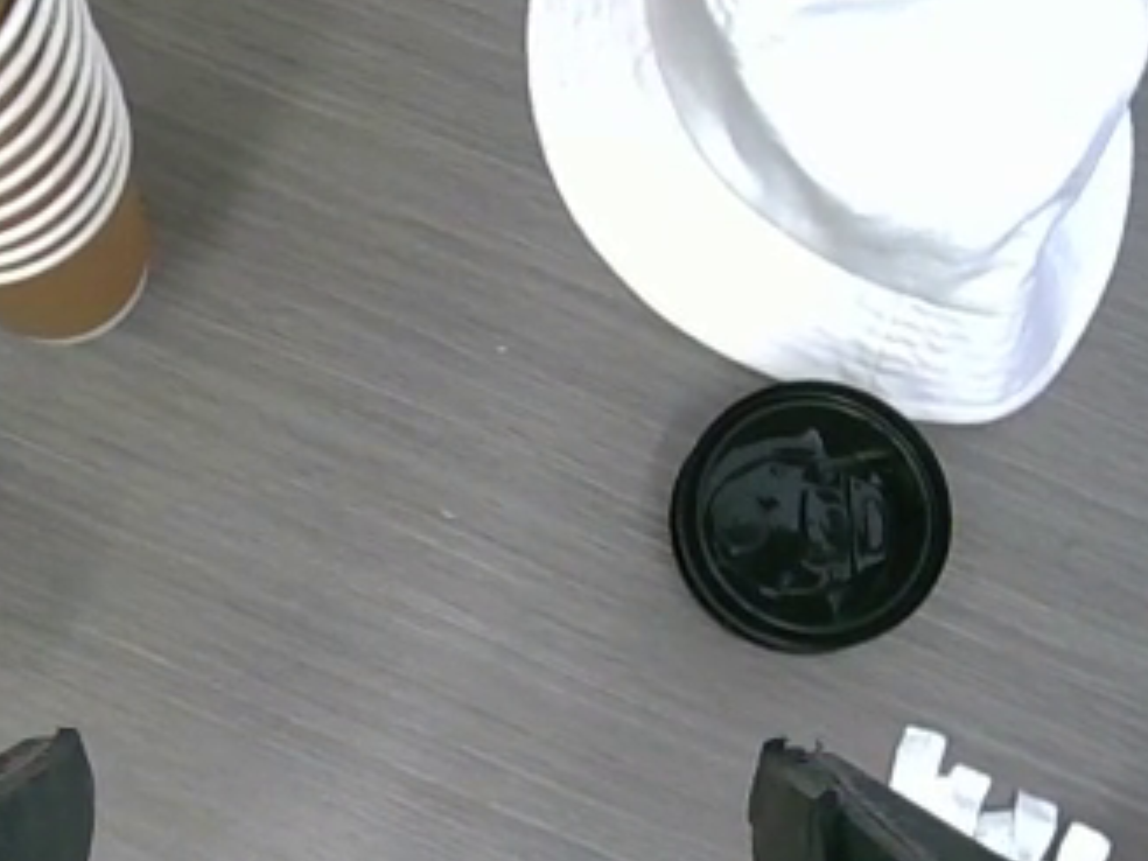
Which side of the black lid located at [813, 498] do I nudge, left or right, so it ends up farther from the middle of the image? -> left
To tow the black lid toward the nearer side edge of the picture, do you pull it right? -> yes
